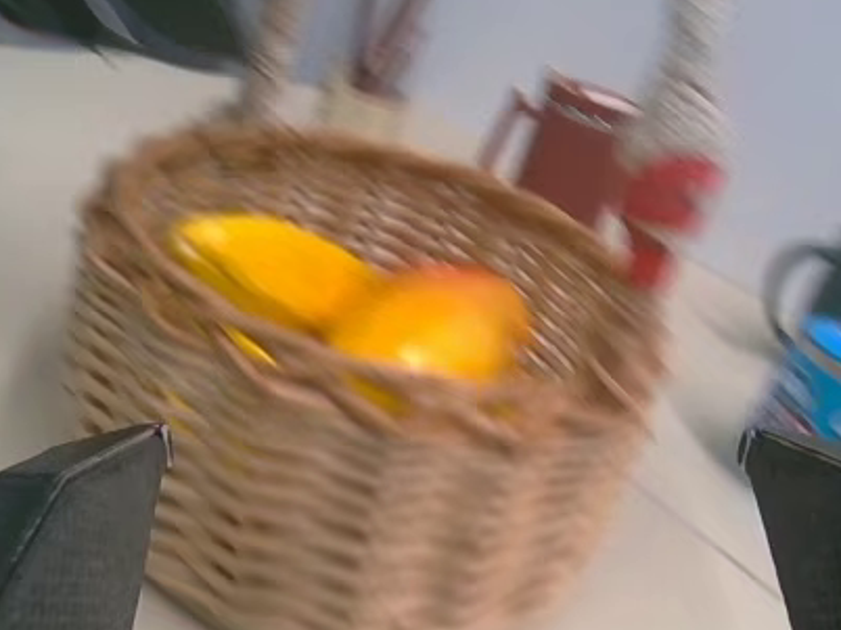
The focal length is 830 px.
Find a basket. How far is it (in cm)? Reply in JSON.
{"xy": [360, 515], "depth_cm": 20.3}
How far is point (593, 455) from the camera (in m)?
0.22
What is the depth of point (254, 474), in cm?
19.9
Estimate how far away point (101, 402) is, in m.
0.22
